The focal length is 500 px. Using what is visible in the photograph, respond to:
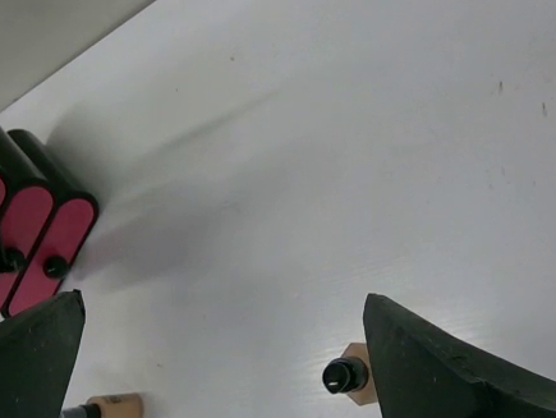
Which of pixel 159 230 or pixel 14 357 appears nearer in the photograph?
pixel 14 357

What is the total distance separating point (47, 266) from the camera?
0.590 m

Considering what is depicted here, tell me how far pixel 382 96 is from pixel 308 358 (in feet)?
0.781

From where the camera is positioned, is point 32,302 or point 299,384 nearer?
point 299,384

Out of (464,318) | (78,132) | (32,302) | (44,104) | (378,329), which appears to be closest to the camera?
(378,329)

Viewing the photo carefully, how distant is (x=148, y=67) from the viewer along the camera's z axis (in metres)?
0.633

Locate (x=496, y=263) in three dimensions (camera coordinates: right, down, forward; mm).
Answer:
(158, 40, 374)

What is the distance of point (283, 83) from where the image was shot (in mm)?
515

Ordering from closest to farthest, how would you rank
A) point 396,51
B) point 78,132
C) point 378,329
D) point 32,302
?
point 378,329
point 396,51
point 32,302
point 78,132

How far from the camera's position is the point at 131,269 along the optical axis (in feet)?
1.870

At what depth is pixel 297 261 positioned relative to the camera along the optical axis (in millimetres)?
460

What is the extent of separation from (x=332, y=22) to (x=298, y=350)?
0.313 m

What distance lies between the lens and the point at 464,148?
407mm

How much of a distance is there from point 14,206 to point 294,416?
0.366 meters

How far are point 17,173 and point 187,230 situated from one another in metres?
0.198

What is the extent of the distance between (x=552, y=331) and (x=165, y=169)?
41.1cm

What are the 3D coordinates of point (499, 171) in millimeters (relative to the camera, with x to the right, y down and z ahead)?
(165, -27, 389)

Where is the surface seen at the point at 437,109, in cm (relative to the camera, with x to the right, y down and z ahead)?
(13.0, -8.1, 42.5)

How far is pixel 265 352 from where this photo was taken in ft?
1.493

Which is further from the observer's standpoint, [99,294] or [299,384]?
[99,294]

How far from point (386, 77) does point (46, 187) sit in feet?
1.236

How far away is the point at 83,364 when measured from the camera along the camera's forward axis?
1.893ft

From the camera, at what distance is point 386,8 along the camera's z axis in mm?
472
